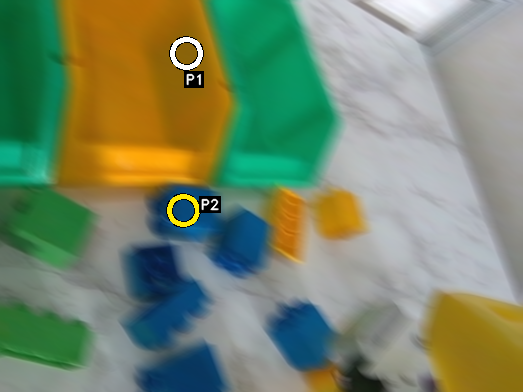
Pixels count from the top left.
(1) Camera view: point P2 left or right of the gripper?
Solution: Left.
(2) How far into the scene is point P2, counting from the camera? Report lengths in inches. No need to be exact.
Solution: 12 inches.
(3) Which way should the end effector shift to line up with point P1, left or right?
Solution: Left.
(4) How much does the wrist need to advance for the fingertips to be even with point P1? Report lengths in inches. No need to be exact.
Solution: 11 inches.
